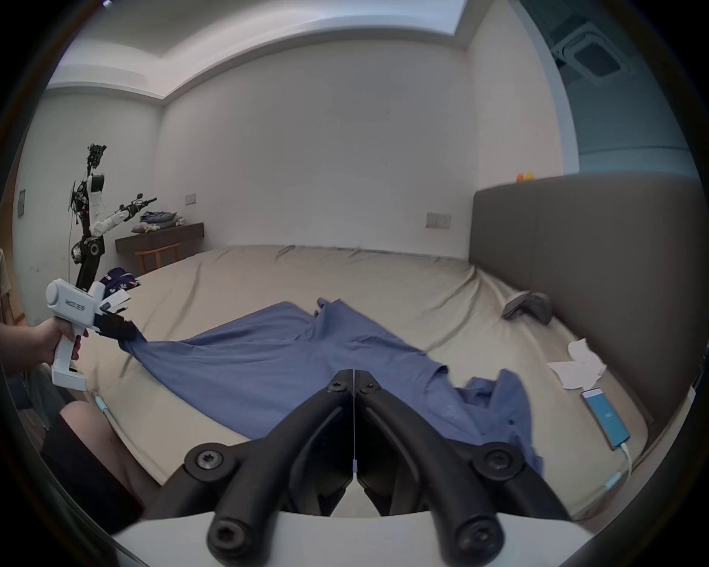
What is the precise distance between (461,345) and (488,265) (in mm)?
822

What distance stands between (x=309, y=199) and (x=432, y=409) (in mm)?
1456

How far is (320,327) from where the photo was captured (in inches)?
17.98

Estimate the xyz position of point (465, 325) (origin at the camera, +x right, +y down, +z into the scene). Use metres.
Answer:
(0.292, 0.110, 0.494)

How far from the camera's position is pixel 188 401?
22.9 centimetres

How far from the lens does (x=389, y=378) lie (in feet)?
1.051

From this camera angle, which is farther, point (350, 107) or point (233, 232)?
point (233, 232)

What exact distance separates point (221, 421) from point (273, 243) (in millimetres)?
1488

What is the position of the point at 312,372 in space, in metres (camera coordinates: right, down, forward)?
(-0.071, 0.151, 0.333)

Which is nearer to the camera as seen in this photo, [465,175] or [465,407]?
[465,407]

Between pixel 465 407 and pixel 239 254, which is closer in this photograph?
pixel 465 407

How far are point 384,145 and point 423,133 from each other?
0.956 ft

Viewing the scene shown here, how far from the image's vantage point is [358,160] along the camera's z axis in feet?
4.160

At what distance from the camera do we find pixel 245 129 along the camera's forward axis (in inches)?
49.23

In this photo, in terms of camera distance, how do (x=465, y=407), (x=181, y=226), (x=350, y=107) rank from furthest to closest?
(x=181, y=226) → (x=350, y=107) → (x=465, y=407)

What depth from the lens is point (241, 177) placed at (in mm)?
1390

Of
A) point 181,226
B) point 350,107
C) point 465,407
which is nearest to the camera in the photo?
point 465,407

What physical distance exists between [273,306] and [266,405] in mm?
351

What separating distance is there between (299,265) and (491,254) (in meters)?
1.027

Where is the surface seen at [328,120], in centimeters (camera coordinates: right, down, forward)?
(-18.7, -116.4, 118.8)

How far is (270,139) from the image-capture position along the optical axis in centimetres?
127.0

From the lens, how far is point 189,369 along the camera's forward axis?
0.292 metres

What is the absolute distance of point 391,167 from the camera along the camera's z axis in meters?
1.259
